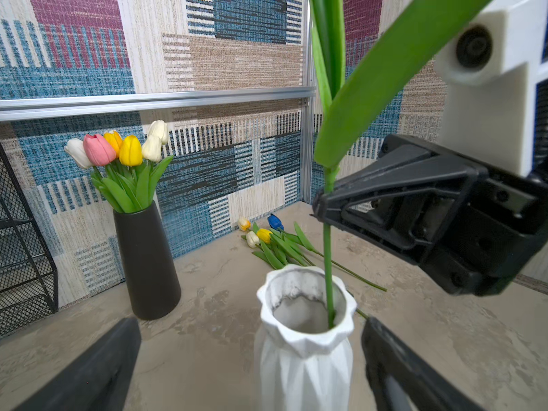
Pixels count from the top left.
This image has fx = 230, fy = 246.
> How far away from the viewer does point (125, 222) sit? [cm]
36.0 centimeters
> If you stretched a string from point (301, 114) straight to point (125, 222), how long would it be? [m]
0.686 meters
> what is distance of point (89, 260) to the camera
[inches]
19.3 inches
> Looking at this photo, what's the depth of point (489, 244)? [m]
0.143 meters
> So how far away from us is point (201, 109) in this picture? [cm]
58.3 centimeters
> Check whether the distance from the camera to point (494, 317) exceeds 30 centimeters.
yes
